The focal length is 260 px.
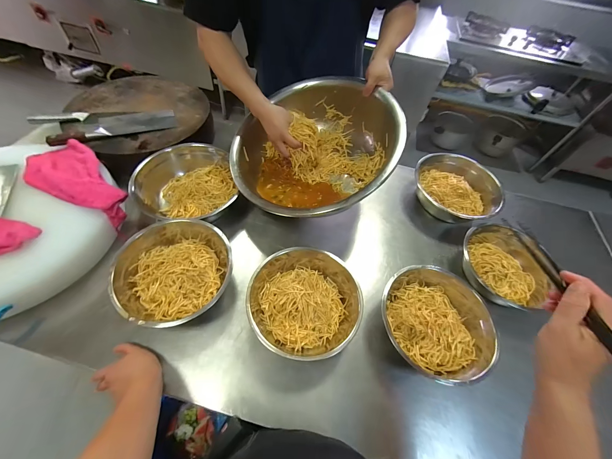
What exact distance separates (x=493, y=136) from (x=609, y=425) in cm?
221.1

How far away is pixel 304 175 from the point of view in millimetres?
751

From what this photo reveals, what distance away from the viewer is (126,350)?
1.593ft

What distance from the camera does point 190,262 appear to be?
0.567m

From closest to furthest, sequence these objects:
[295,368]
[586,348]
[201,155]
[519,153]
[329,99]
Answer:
[586,348], [295,368], [201,155], [329,99], [519,153]

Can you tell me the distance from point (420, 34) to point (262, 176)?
2225mm

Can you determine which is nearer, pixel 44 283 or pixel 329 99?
pixel 44 283

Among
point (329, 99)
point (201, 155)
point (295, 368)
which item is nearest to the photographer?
point (295, 368)

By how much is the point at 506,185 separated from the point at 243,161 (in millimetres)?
2506

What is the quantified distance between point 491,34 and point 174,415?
2617mm

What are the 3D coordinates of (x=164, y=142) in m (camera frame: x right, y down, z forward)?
(-0.400, -0.245, 0.731)

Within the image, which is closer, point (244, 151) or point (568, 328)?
point (568, 328)

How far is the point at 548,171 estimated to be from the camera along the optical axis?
2041mm

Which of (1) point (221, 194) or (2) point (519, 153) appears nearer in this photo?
(1) point (221, 194)

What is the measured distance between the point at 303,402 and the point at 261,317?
0.583 feet

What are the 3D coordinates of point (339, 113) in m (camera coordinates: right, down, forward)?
(0.103, -0.352, 0.785)

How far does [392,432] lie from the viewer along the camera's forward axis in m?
0.472

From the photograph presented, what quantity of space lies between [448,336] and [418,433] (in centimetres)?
18.5

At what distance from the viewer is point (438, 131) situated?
6.880ft

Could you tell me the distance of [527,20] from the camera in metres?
1.632

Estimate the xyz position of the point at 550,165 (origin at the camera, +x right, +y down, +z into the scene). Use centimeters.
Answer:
(189.3, -49.9, 200.9)

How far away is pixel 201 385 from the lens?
1.576ft

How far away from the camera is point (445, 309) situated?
1.851ft
